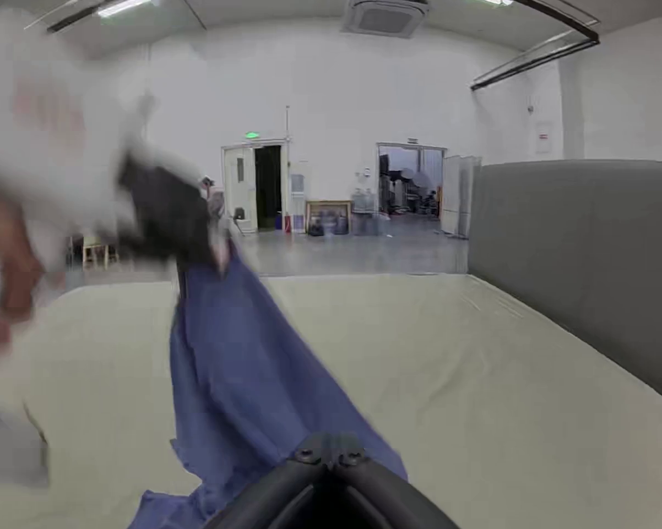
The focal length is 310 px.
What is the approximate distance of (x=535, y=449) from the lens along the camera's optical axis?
0.351 meters

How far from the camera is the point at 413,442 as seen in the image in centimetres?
40.1

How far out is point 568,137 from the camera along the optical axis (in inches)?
233.73

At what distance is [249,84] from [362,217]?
4.190m

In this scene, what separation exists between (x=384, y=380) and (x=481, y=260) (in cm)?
94.3

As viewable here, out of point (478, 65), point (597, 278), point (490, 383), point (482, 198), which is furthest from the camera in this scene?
point (478, 65)

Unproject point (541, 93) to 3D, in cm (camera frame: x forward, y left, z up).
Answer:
(640.1, -548.4, 474.7)

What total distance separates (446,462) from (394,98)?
7980mm

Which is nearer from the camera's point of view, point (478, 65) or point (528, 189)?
point (528, 189)

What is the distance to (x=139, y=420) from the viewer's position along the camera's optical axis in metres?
0.425

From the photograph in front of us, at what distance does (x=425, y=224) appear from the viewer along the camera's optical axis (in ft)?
27.043

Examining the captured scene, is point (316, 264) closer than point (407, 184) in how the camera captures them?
Yes

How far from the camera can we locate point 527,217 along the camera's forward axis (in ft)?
3.120

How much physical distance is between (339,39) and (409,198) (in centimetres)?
451.6

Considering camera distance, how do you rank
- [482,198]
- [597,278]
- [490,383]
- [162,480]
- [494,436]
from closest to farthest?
1. [162,480]
2. [494,436]
3. [490,383]
4. [597,278]
5. [482,198]

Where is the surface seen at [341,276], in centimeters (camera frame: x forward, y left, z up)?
(131.3, -4.3, -5.0)

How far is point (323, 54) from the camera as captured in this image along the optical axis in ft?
21.473

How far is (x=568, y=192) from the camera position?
74.1 centimetres

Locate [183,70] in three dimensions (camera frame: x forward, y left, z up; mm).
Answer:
(6317, 3563, 4919)

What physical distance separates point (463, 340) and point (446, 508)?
502 millimetres

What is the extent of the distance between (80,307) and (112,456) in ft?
3.096

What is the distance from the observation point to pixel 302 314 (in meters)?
0.901
